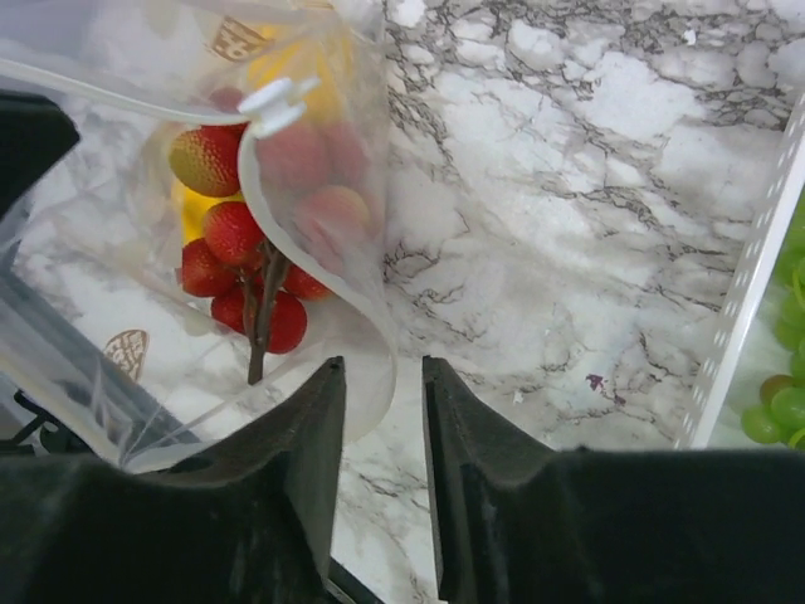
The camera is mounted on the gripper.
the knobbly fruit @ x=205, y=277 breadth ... 1.2 inches
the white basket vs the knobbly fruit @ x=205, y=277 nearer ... the white basket
